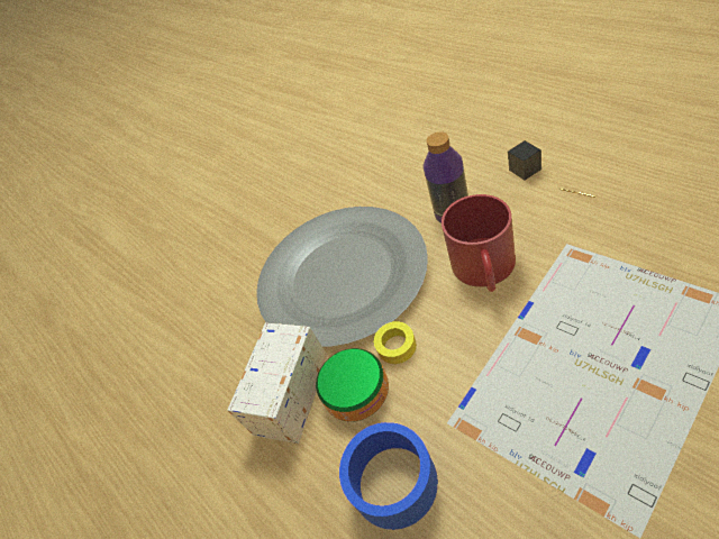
measured distance the bottle at pixel (444, 173) to the can at pixel (352, 384) - 30.8 cm
the can at pixel (352, 384) camera depth - 63.7 cm
the surface at (421, 460) distance from lens - 54.4 cm
